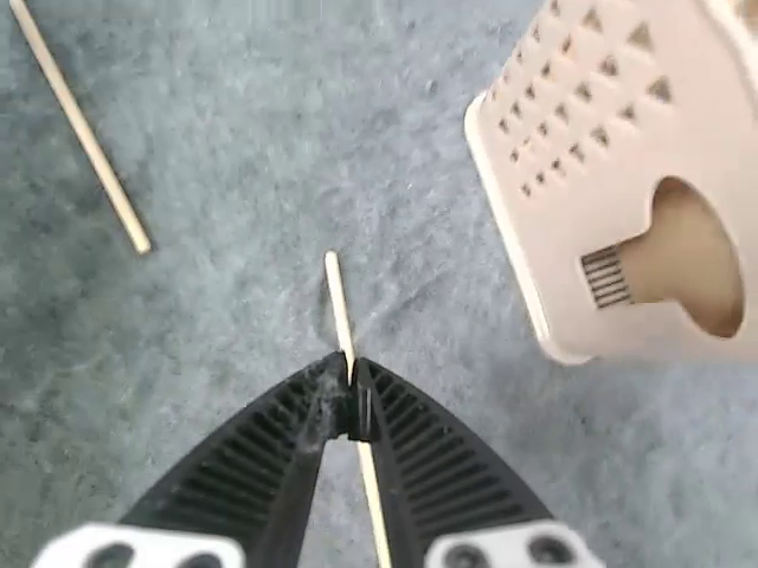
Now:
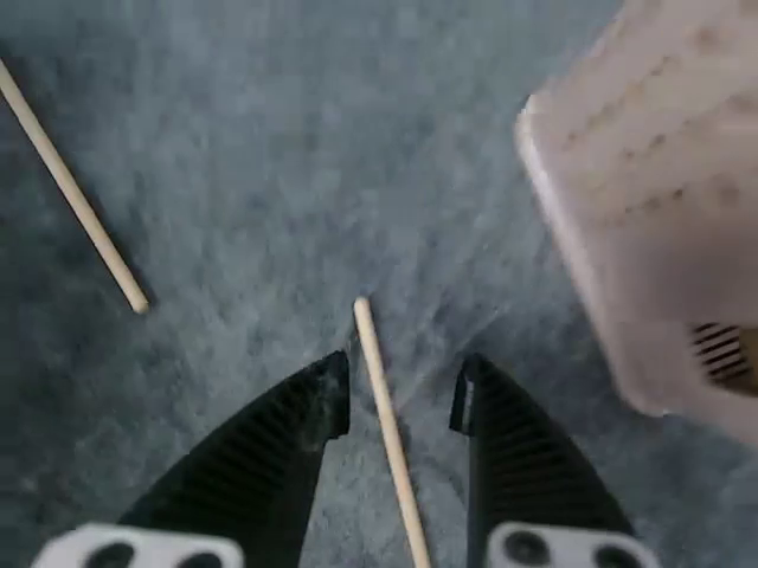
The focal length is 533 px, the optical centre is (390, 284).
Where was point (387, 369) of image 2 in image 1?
[349, 310]
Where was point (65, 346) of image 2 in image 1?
[77, 275]
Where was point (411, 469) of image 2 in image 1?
hidden
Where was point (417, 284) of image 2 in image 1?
[378, 243]
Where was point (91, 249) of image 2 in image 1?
[104, 195]
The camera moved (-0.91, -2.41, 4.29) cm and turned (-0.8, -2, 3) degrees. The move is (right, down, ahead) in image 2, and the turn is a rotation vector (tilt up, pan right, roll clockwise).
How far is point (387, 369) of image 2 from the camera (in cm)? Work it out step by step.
Same point in image 1: (349, 310)
Lens distortion: small
With the camera's turn undone = (349, 310) rotated by (0.8, 2, -3) degrees = (369, 304)
Disparity in y = 304 - 369 = -65 px
Pixels from centre = 304 - 284 = 20 px
Depth = (focal length * move down - pixels from centre * move ahead) / disparity = (533 * (-2.41) - 20 * 4.29) / (-65) = (-1284.53 - 85.8) / (-65) = -1370.33 / (-65) = 21.1 cm
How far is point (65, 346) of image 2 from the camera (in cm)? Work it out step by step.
Same point in image 1: (77, 275)
Lens distortion: small
With the camera's turn undone = (77, 275) rotated by (0.8, 2, -3) degrees = (101, 283)
Disparity in y = 283 - 346 = -63 px
Pixels from centre = 283 - 284 = -1 px
Depth = (focal length * move down - pixels from centre * move ahead) / disparity = (533 * (-2.41) - (-1) * 4.29) / (-63) = (-1284.53 - (-4.29)) / (-63) = -1280.24 / (-63) = 20.3 cm
